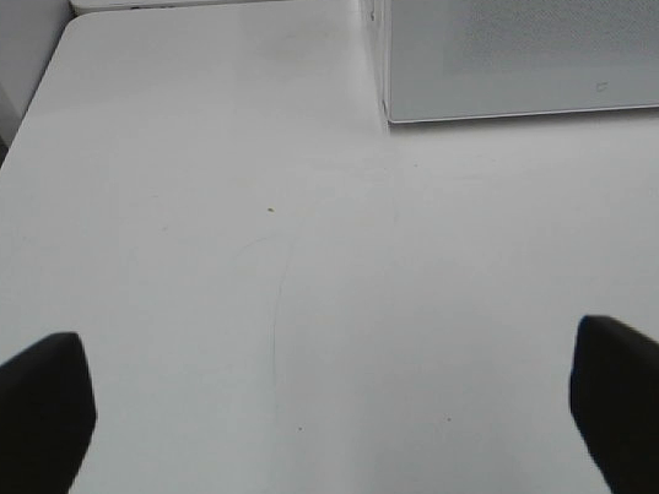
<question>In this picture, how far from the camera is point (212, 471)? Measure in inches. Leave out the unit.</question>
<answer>14.1</answer>
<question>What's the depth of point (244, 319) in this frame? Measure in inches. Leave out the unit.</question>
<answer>16.6</answer>
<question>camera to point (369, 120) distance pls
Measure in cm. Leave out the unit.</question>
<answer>54.9</answer>
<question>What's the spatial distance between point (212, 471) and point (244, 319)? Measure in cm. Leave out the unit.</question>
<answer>10.3</answer>
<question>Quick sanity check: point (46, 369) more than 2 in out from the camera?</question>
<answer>Yes.</answer>
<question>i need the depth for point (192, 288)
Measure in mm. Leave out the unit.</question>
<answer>442</answer>
